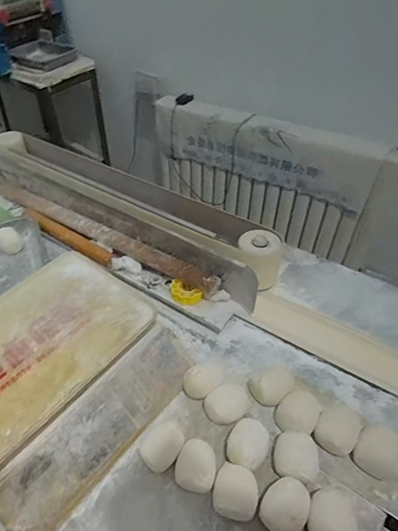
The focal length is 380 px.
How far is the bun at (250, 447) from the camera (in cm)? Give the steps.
Edges: (257, 420), (239, 465)
Physical span ≈ 6.7 cm
Span in the image = √((257 - 239)² + (465 - 420)²) = 48 px
Depth = focal length · physical span / span in the image = 380 · 6.7 / 48 = 53.0 cm
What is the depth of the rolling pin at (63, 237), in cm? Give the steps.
Edges: (24, 212), (110, 261)
Physical span ≈ 22.6 cm
Span in the image = √((110 - 24)² + (261 - 212)²) = 99 px
Depth = focal length · physical span / span in the image = 380 · 22.6 / 99 = 86.7 cm
